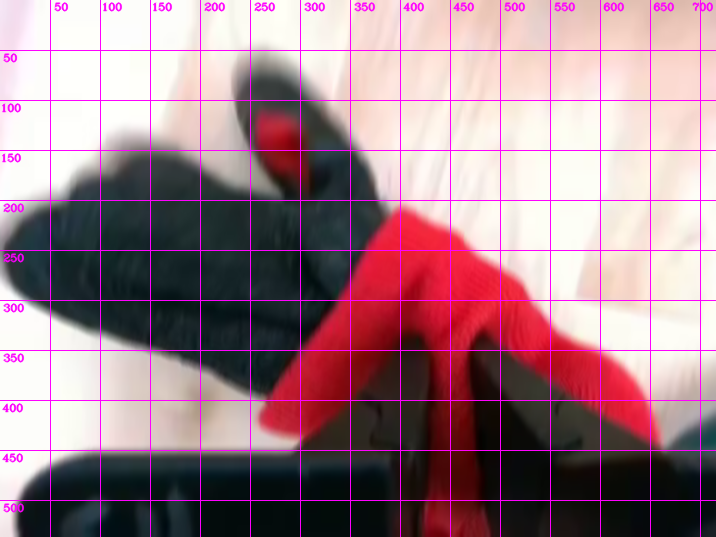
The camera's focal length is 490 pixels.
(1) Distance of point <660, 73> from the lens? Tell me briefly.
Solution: The distance between the lens and point <660, 73> is 167 millimeters.
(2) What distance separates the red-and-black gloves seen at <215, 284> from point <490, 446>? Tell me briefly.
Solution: The distance from the red-and-black gloves seen at <215, 284> to point <490, 446> is 79 millimeters.
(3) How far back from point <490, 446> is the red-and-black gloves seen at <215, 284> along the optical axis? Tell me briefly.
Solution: Measured from the camera, the red-and-black gloves seen at <215, 284> sits behind point <490, 446> by 47 millimeters.
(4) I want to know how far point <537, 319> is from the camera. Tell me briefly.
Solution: Measured from the camera, point <537, 319> is 98 millimeters away.
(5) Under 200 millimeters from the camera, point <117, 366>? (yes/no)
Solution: yes
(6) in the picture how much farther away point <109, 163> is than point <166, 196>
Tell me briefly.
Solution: The additional distance from the camera to point <109, 163>, beyond point <166, 196>, is 32 millimeters.
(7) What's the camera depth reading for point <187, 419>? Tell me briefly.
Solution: The camera sees point <187, 419> at a depth of 161 millimeters.
